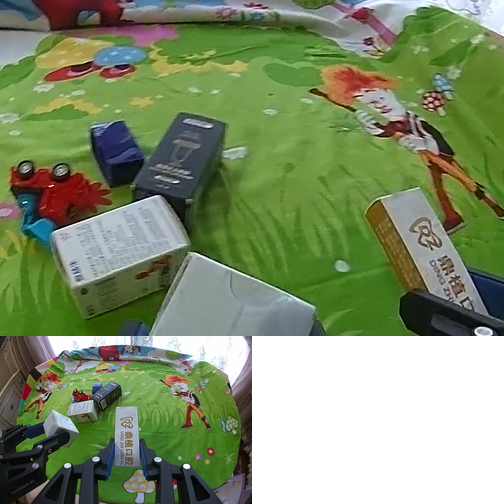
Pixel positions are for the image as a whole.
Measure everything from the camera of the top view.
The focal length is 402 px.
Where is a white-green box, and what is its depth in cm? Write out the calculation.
Pixel: (120, 253)
Opposite edges: (63, 279), (185, 232)
Span in pixels = √((185 − 63)² + (279 − 232)²) = 131 px
True span ≈ 7.0 cm
Distance = focal length × true span / span in pixels = 402 × 7.0 / 131 = 21.5 cm
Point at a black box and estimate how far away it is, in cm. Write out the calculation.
Pixel: (182, 159)
Opposite edges: (154, 148), (211, 177)
Span in pixels = √((211 − 154)² + (177 − 148)²) = 64 px
True span ≈ 4.2 cm
Distance = focal length × true span / span in pixels = 402 × 4.2 / 64 = 26.4 cm
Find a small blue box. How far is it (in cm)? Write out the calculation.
Pixel: (114, 149)
Opposite edges: (96, 162), (137, 142)
Span in pixels = √((137 − 96)² + (162 − 142)²) = 46 px
True span ≈ 3.3 cm
Distance = focal length × true span / span in pixels = 402 × 3.3 / 46 = 28.8 cm
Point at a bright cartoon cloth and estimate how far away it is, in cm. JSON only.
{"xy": [292, 140], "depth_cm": 34.7}
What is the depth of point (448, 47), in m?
0.427
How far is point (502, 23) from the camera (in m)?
0.692
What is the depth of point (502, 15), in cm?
67.8
